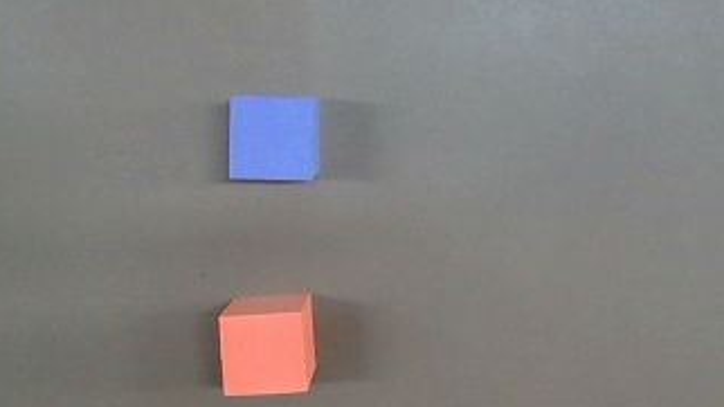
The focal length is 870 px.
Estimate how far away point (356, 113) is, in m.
0.694
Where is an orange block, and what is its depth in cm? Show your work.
Position in the image: (266, 333)
Edge pixels: (264, 298), (271, 395)
Span in the image = √((271 - 264)² + (395 - 298)²) = 97 px
True span ≈ 7.1 cm
Depth = focal length × true span / span in the image = 870 × 7.1 / 97 = 63.7 cm
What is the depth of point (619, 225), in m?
0.702
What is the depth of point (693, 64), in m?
0.694
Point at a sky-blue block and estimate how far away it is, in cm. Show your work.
Position in the image: (270, 127)
Edge pixels: (230, 138), (318, 138)
Span in the image = 318 - 230 = 88 px
True span ≈ 6.4 cm
Depth = focal length × true span / span in the image = 870 × 6.4 / 88 = 63.3 cm
